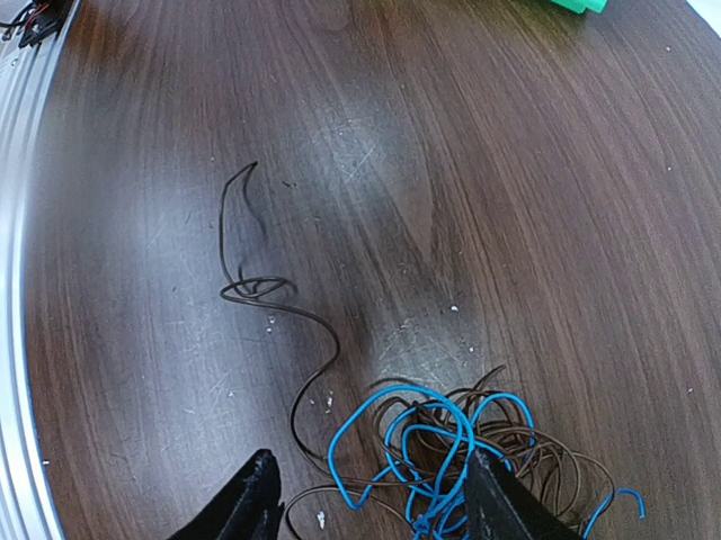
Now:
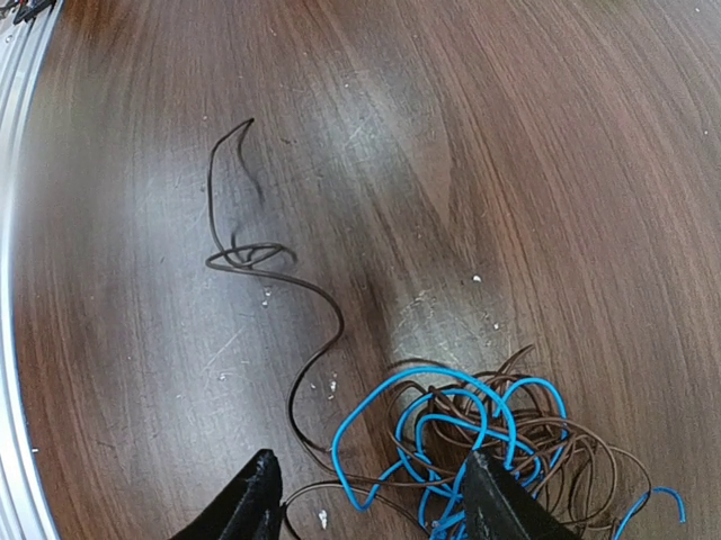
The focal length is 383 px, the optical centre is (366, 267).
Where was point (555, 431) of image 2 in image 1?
[525, 439]
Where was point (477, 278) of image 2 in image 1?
[454, 308]
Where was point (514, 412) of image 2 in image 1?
[487, 423]
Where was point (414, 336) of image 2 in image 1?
[399, 359]
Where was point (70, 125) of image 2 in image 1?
[80, 156]
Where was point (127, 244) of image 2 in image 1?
[141, 273]
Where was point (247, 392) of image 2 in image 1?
[253, 407]
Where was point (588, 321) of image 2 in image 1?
[553, 343]
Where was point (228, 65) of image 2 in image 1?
[232, 109]
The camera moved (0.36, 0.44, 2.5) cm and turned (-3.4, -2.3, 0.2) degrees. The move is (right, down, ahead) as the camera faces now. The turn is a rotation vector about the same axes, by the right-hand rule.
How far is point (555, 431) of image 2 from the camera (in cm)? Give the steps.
In image 1: (525, 439)
Lens distortion: too large to triangulate
Estimated depth ≈ 14.1 cm
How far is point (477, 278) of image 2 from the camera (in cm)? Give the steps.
In image 1: (454, 308)
Lens distortion: small
Corrected for the turn = (454, 308) rotated by (3.4, 2.3, -0.2) degrees = (470, 285)
Parallax in x = 470 − 477 = -7 px, too small to triangulate
Estimated depth ≈ 15.8 cm
